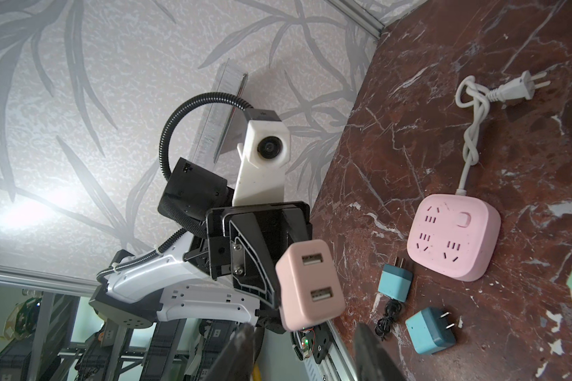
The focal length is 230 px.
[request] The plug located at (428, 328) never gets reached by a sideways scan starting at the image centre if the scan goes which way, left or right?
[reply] left
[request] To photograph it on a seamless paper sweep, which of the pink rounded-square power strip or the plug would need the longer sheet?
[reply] the pink rounded-square power strip
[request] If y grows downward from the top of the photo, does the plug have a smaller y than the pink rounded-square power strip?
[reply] no
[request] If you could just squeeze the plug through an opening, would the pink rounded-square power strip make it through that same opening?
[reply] no
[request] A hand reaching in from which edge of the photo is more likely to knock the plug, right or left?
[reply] right
